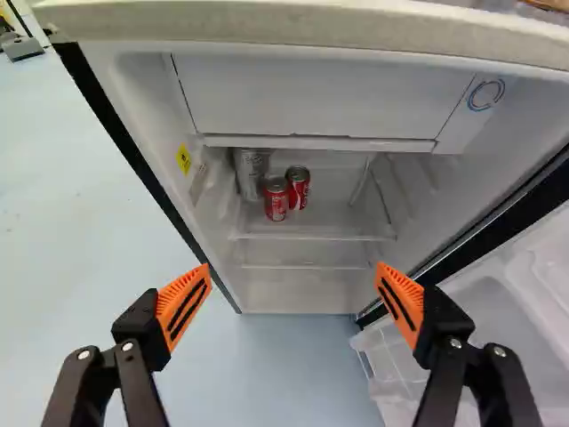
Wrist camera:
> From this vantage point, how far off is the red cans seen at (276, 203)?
~47.5 cm
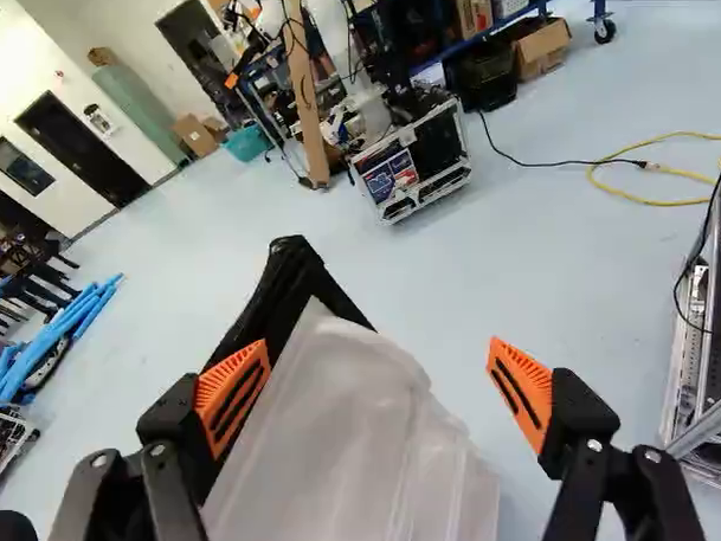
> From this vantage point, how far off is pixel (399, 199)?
~145.1 cm
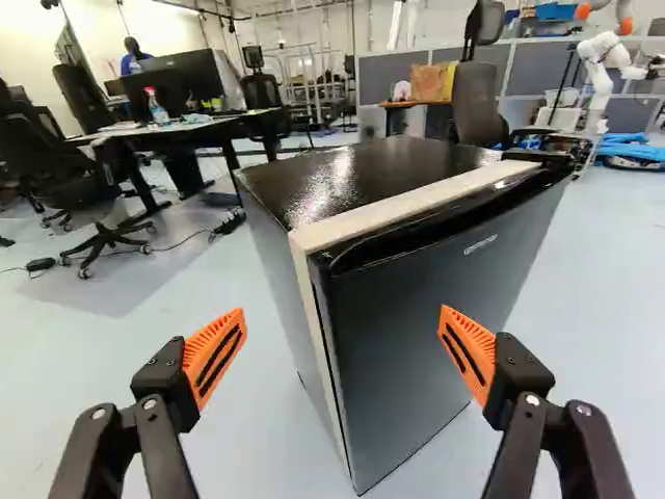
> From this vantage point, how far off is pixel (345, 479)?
~70.2 cm
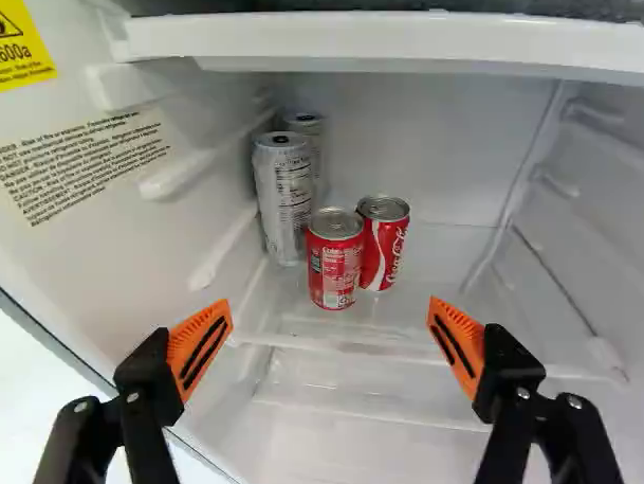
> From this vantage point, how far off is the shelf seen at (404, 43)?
~11.0 cm
